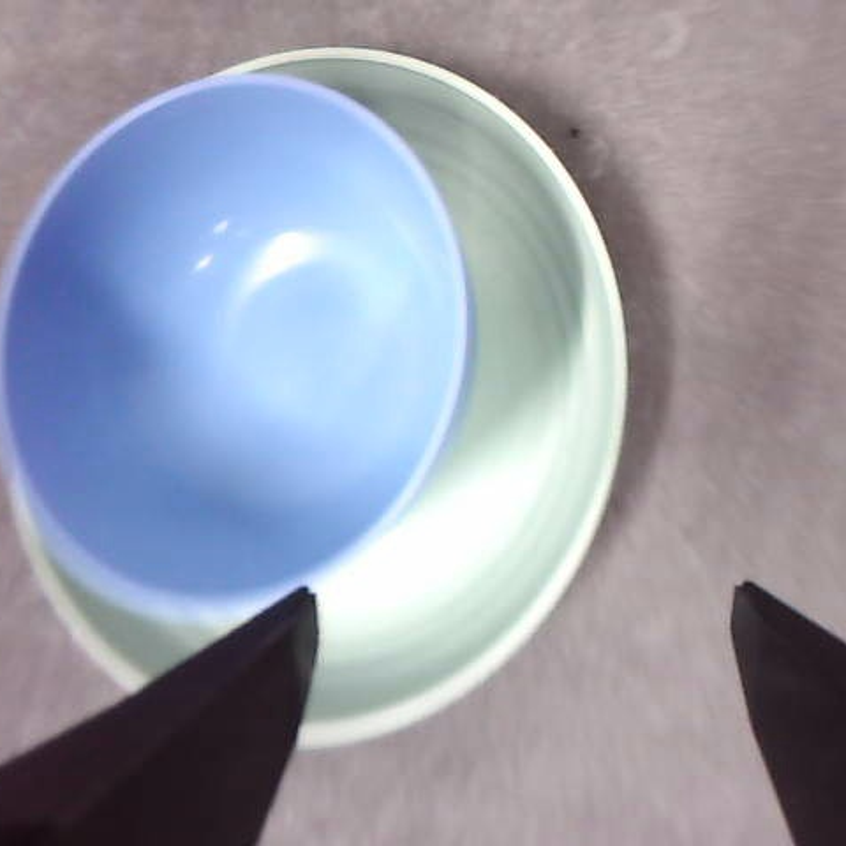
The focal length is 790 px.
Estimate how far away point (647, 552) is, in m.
0.23
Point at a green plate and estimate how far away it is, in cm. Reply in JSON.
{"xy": [445, 598], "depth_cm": 23.6}
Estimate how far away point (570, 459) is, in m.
0.23
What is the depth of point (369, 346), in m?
0.26
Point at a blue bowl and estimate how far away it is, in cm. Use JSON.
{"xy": [230, 356], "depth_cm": 26.9}
